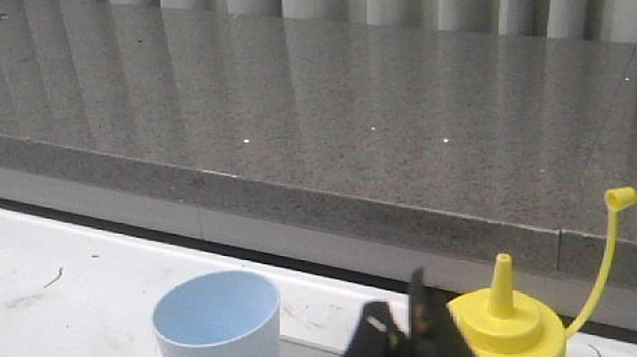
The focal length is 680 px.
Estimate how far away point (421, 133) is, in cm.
74.0
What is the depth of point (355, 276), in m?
0.65
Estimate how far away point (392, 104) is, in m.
0.83
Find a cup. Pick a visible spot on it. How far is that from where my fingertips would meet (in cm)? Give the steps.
Where the fingertips would meet: pixel (411, 351), depth ≈ 11.7 cm
Cup: pixel (218, 321), depth ≈ 43.8 cm
Forward = object depth − fingertip depth = 43.8 − 11.7 = 32.1 cm
Right of the fingertips ≈ -11.5 cm
Down from the fingertips ≈ 6.9 cm
Straight-line distance = √(forward² + right² + down²) = √(32.1² + (-11.5)² + 6.9²) = 34.8 cm
